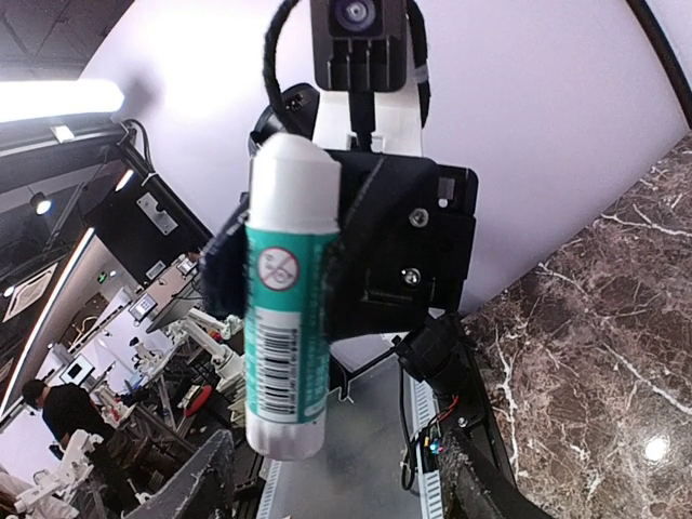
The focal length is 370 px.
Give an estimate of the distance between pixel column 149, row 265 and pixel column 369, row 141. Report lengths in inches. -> 30.3in
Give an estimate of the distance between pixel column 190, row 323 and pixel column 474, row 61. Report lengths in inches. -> 46.7in
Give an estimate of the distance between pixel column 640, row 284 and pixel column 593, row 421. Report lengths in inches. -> 8.5in
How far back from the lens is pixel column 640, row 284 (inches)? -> 15.9in
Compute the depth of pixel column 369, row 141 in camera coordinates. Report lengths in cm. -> 15.7cm
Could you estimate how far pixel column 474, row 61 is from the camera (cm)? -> 55.4cm
